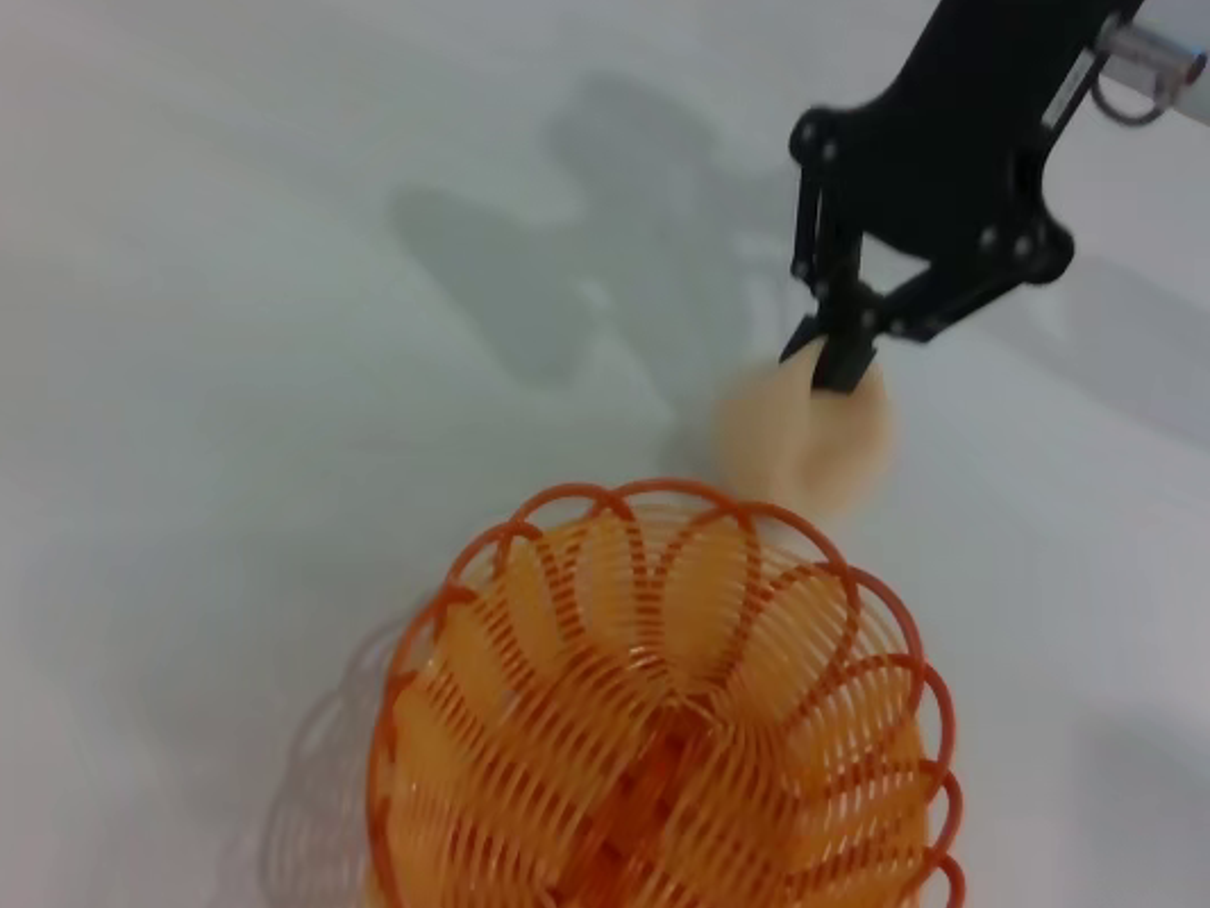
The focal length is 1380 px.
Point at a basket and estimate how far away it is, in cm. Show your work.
Position in the image: (652, 775)
Edge pixels: (371, 766), (947, 766)
Apparent span = 947 - 371 = 576 px
Physical span ≈ 13.4 cm
Distance = focal length * physical span / apparent span = 1380 * 13.4 / 576 = 32.1 cm
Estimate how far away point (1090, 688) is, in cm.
44.7
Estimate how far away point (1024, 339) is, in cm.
58.0
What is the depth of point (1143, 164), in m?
0.735
